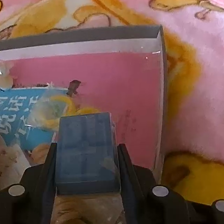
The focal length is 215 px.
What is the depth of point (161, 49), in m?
0.214
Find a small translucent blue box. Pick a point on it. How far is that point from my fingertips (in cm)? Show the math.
Where the fingertips would meet: pixel (89, 156), depth ≈ 12.9 cm
Small translucent blue box: pixel (86, 150), depth ≈ 10.3 cm
Forward = object depth − fingertip depth = 10.3 − 12.9 = -2.6 cm
Right of the fingertips ≈ -0.2 cm
Down from the fingertips ≈ -1.0 cm
Total distance = √(forward² + right² + down²) = √((-2.6)² + (-0.2)² + (-1.0)²) = 2.8 cm
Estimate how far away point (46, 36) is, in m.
0.283
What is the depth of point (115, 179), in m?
0.092
